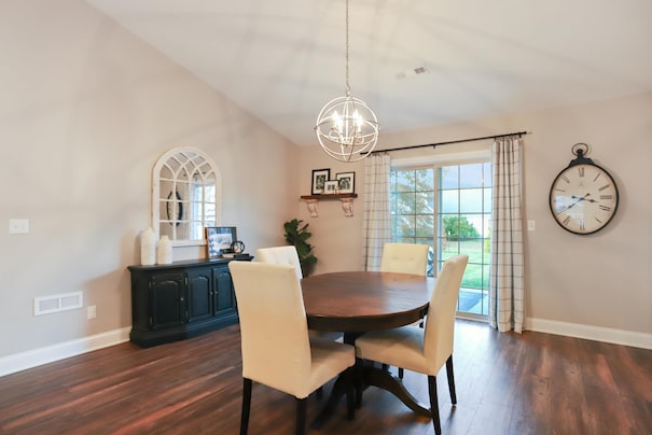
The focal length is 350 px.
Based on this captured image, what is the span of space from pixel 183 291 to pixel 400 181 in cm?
312

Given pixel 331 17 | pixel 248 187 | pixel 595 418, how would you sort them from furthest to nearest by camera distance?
pixel 248 187
pixel 331 17
pixel 595 418

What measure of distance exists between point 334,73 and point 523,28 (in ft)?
5.81

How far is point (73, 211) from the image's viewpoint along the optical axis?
10.2ft

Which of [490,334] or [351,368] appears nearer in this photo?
[351,368]

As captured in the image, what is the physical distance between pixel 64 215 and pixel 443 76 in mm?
3822

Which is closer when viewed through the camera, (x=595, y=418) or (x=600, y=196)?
(x=595, y=418)

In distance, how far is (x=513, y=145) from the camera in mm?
3908

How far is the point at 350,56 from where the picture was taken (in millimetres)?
3437

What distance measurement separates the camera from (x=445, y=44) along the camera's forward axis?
10.0ft

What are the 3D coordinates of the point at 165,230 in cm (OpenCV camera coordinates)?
(-178, 15, 382)

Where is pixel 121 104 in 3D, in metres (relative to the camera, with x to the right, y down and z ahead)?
(-2.06, -1.13, 3.46)

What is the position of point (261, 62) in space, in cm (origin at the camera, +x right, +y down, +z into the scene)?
(-71, -169, 378)

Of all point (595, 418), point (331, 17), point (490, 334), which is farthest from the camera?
point (490, 334)

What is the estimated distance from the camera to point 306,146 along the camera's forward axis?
5.60 m

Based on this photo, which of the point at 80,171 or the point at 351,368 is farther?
the point at 80,171

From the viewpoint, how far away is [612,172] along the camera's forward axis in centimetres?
349

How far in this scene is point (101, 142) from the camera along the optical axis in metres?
3.31

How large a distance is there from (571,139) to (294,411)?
12.3 ft

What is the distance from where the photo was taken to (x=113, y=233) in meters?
3.40

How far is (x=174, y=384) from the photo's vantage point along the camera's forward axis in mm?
2539

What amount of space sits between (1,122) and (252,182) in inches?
105

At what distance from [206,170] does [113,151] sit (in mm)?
1045
